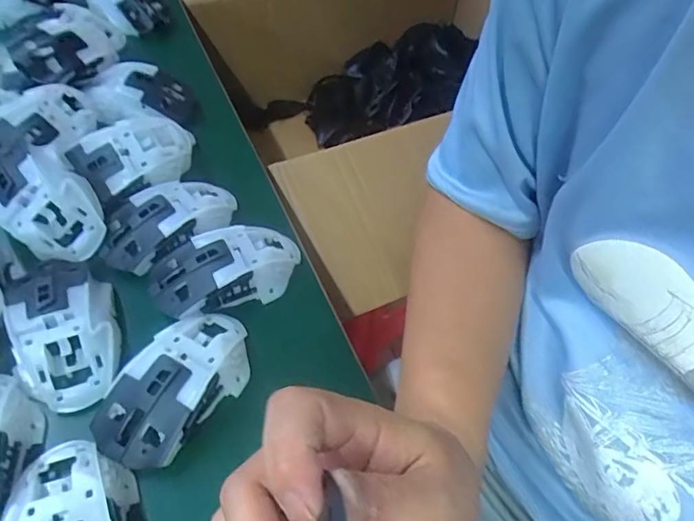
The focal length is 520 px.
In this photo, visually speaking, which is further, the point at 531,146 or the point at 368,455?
the point at 531,146

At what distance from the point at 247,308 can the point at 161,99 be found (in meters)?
0.249

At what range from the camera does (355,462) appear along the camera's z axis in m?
0.210

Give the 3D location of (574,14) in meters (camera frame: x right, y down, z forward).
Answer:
(0.106, -0.115, 0.244)

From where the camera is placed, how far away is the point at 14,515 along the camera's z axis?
10.97 inches

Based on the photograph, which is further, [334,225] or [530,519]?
[334,225]

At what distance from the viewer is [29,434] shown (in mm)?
324

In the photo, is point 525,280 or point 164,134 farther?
point 164,134

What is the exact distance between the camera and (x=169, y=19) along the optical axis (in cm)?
64.7

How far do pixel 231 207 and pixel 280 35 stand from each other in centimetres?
48.5

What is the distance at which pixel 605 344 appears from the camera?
31.8cm

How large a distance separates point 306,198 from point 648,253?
14.74 inches

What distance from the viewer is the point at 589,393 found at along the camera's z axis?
0.317 metres

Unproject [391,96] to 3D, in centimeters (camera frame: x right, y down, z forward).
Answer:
(7.2, -26.5, 84.3)

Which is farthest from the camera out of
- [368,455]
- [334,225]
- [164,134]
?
[334,225]

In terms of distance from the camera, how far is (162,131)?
45.8 cm

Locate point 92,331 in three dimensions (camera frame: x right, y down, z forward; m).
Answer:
(-0.170, 0.047, 0.348)

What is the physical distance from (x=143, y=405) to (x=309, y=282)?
0.163 m

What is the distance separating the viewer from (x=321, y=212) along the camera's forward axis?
58.6 cm

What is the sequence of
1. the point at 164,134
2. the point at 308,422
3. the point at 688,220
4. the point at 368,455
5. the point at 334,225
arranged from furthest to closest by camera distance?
the point at 334,225
the point at 164,134
the point at 688,220
the point at 368,455
the point at 308,422

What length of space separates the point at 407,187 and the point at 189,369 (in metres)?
0.364

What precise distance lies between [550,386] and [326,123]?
2.009ft

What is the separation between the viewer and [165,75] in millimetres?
533
